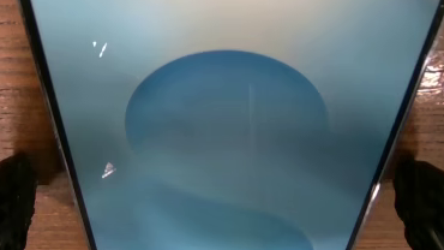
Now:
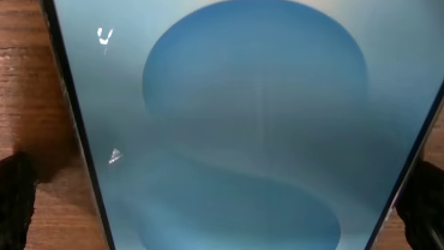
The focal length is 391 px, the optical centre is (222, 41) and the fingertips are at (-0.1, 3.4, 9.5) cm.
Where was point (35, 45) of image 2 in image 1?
[28, 86]
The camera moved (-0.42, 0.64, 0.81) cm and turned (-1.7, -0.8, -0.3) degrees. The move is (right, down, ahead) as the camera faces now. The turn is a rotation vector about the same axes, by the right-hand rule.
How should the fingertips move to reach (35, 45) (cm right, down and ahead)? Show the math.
In image 1: (28, 86)
Lens distortion: small
With the camera's turn undone = (28, 86) rotated by (1.7, 0.8, 0.3) degrees = (35, 73)
Shift in y = 73 - 45 = 28 px
Pixels from centre = 73 - 41 = 32 px
Depth = (focal length · move down - pixels from centre · move ahead) / shift = (391 · 0.64 - 32 · 0.81) / 28 = (250.24 - 25.92) / 28 = 224.32 / 28 = 8.0 cm
Right of the camera = (x - centre x) · depth / focal length = (35 - 222) · 8.0 / 391 = -3.8 cm
Down from the camera = (y - centre y) · depth / focal length = (45 - 41) · 8.0 / 391 = 0.1 cm
Offset = (right, down, depth) - fingertips = (-3.8, 0.1, 8.0) - (-0.1, 3.4, 9.5) = (-3.7, -3.3, -1.5) cm
Between the fingers? no
